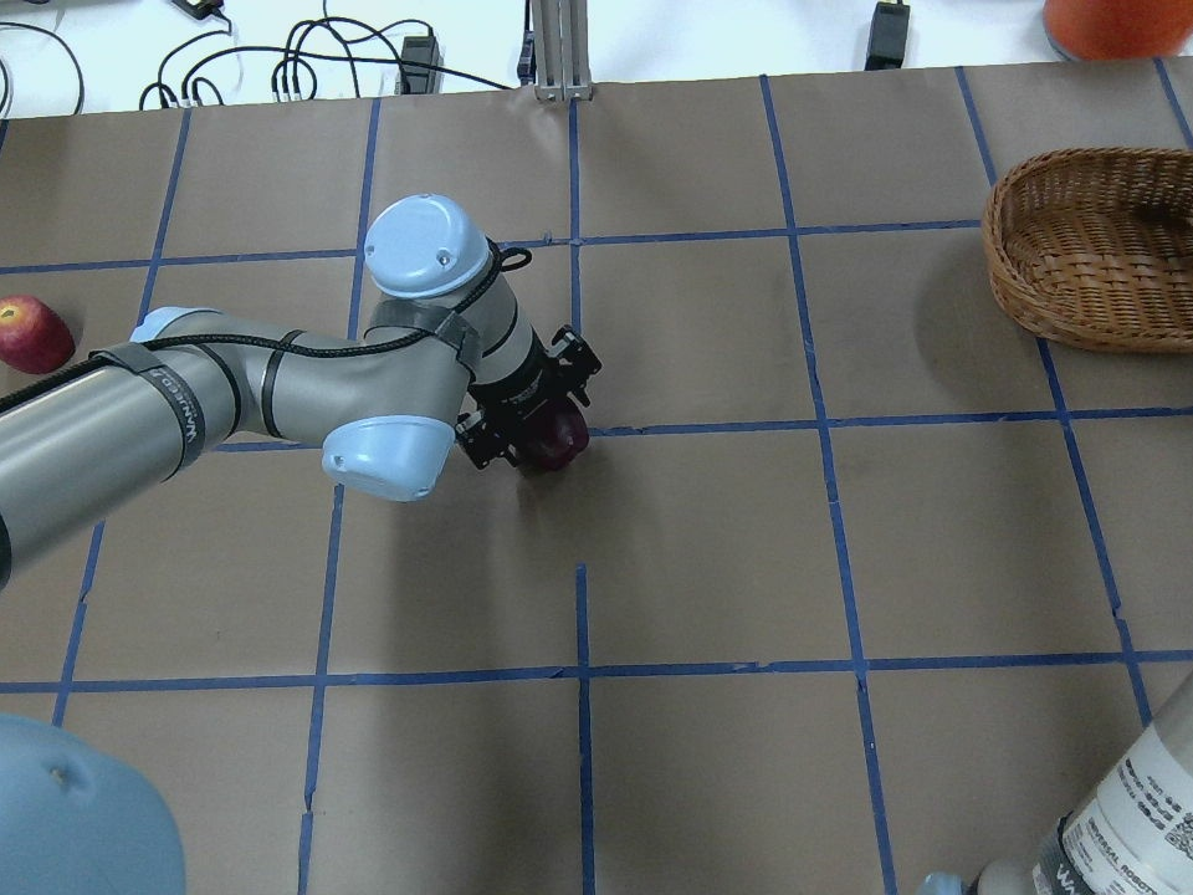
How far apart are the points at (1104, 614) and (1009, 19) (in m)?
0.856
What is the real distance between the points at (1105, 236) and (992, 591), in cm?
42.2
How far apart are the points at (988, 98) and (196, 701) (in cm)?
109.0
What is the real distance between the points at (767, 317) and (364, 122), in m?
0.555
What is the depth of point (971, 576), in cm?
80.4
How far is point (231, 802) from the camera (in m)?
0.756
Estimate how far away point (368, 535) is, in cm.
85.2
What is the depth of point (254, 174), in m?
1.047
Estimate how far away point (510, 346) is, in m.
0.653
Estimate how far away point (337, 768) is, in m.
0.766
